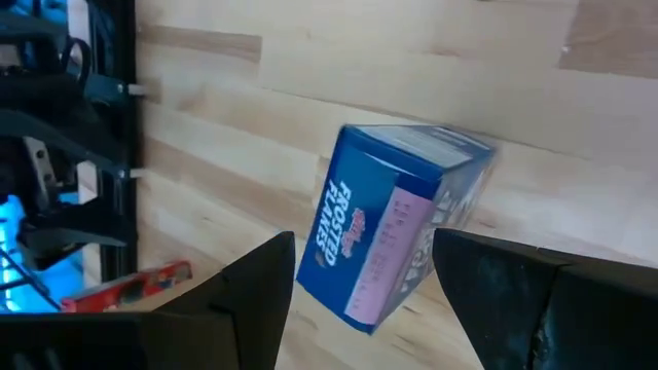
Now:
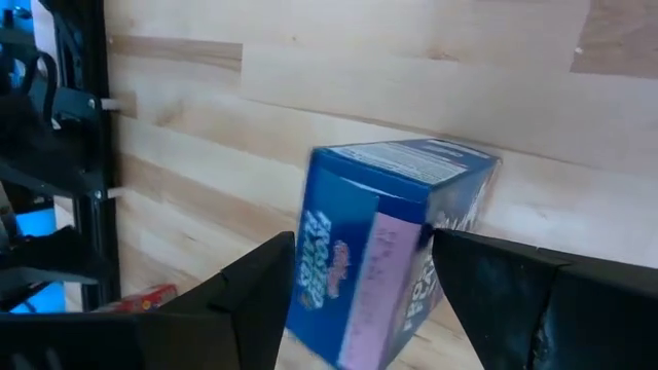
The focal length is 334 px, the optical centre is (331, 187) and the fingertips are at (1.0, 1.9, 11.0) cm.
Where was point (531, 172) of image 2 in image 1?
[524, 160]
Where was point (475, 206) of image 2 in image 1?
[473, 190]
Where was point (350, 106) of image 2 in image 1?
[360, 96]
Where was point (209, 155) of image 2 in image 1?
[225, 140]
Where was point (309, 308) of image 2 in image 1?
[323, 266]
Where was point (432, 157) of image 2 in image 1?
[441, 143]
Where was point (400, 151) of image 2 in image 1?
[414, 135]
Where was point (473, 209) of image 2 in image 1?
[471, 192]
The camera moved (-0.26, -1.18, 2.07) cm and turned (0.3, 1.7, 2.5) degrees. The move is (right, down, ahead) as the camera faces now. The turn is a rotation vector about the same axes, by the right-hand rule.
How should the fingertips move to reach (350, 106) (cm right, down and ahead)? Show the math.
In image 1: (360, 96)
Lens distortion: small
With the camera's turn undone = (360, 96) rotated by (-0.3, -1.7, -2.5) degrees = (346, 97)
Disparity in y = 97 - 106 = -9 px, too small to triangulate
Depth by eye ~ 23.6 cm
Right of the camera = (x - centre x) * depth / focal length = (350 - 331) * 23.6 / 334 = 1.3 cm
Down from the camera = (y - centre y) * depth / focal length = (106 - 187) * 23.6 / 334 = -5.7 cm
From the fingertips = (right, down, depth) - fingertips = (1.3, -5.7, 23.6) - (1.0, 1.9, 11.0) = (0.3, -7.6, 12.6) cm
Between the fingers? no
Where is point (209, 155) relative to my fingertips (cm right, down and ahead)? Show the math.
In image 1: (225, 140)
Lens distortion: small
With the camera's turn undone = (225, 140) rotated by (-0.3, -1.7, -2.5) degrees = (212, 146)
Disparity in y = 146 - 155 = -9 px, too small to triangulate
Depth by eye ~ 32.4 cm
Right of the camera ~ -12.0 cm
Down from the camera ~ -3.1 cm
From the fingertips = (right, down, depth) - fingertips = (-12.0, -3.1, 32.4) - (1.0, 1.9, 11.0) = (-13.0, -5.0, 21.4) cm
Between the fingers? no
